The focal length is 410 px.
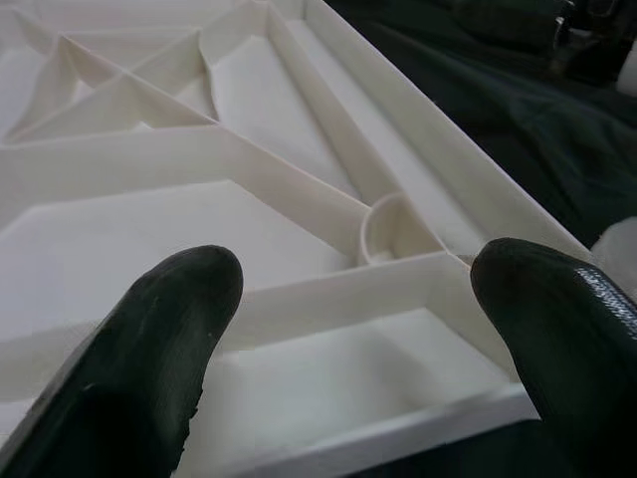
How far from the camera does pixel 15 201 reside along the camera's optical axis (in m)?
0.157

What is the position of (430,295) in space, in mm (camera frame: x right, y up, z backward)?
(38, -20, -143)

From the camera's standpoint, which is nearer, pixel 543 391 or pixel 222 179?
pixel 543 391

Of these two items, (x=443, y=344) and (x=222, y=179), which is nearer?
(x=443, y=344)

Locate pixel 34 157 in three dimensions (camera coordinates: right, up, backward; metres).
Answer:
(-0.108, 0.030, -0.154)

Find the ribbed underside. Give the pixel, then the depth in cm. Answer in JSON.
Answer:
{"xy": [249, 189], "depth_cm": 18.0}

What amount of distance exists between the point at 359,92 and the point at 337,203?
4.68 inches

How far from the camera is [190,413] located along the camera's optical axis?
77 millimetres

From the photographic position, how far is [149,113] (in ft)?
0.668

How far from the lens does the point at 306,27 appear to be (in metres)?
0.317

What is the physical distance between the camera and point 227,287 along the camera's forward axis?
9.2 centimetres

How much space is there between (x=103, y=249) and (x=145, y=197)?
3.0 cm

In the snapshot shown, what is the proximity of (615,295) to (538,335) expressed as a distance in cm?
1.5

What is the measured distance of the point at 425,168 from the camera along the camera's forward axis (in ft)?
0.662

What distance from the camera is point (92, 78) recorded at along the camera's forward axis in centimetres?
22.2

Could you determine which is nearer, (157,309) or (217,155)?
(157,309)

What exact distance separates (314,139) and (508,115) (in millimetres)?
132

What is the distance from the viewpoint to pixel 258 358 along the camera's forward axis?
12.8 centimetres
